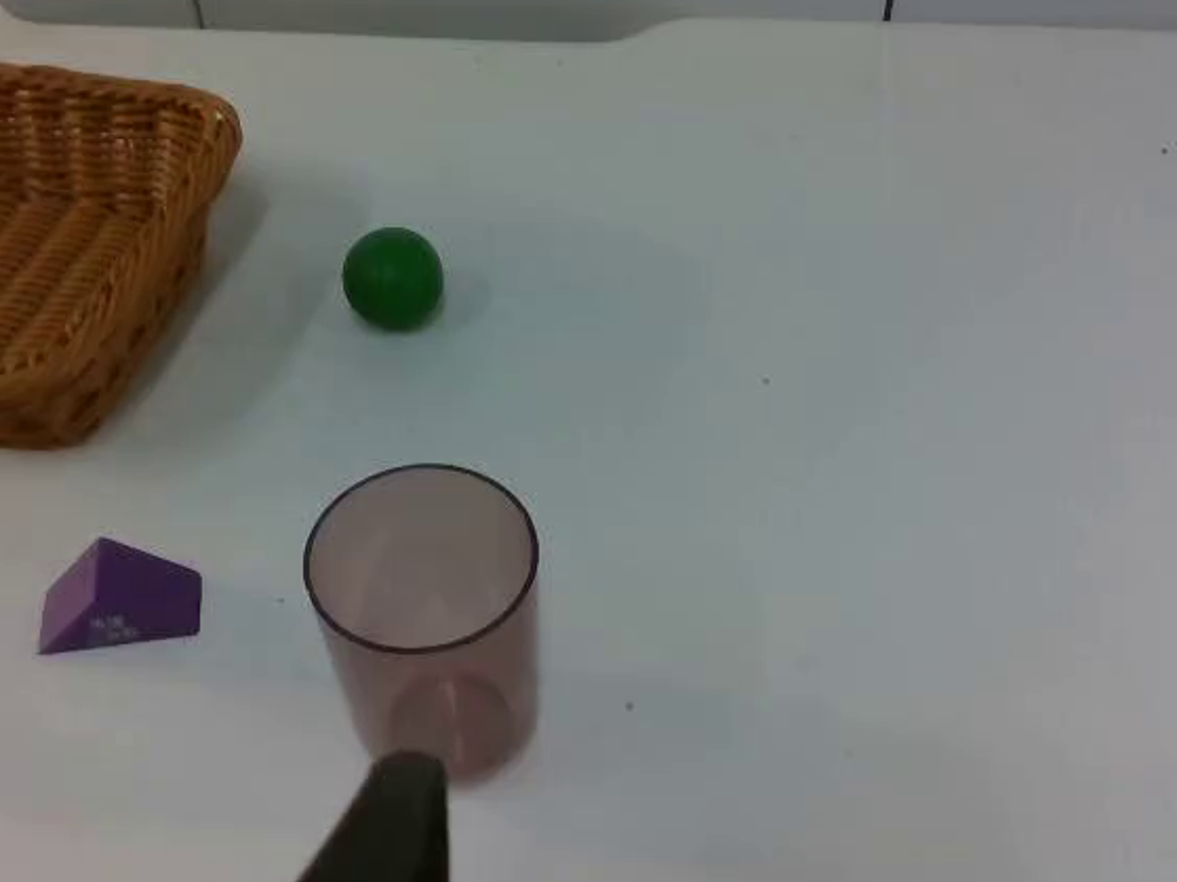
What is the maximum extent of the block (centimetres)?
Around 5.6cm

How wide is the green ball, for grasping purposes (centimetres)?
Around 4.4cm

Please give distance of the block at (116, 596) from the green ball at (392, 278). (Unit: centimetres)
Around 18.6cm

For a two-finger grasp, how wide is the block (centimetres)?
Around 3.8cm

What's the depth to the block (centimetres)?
Around 45.5cm

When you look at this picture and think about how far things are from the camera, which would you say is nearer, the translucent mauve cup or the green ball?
The translucent mauve cup

